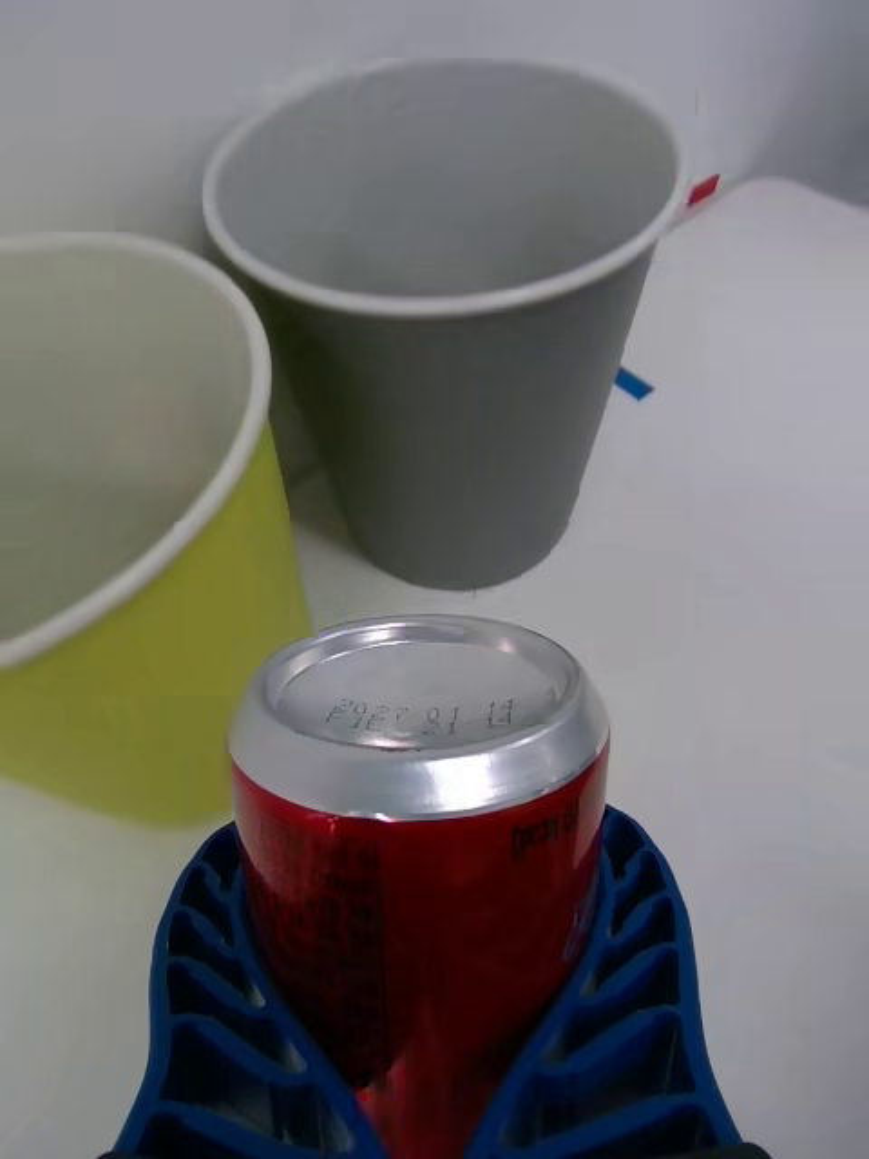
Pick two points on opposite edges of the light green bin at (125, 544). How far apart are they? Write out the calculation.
Actual span ≈ 27.6 cm
Opposite edges: (153, 241), (153, 824)
Span in pixels = 824 − 241 = 583 px
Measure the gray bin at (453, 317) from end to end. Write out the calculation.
Actual span ≈ 23.9 cm
Opposite edges: (336, 495), (487, 60)
Span in pixels = √((487 − 336)² + (495 − 60)²) = 460 px
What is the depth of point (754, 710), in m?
0.385
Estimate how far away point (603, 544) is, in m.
0.451
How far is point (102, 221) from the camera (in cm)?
32.0
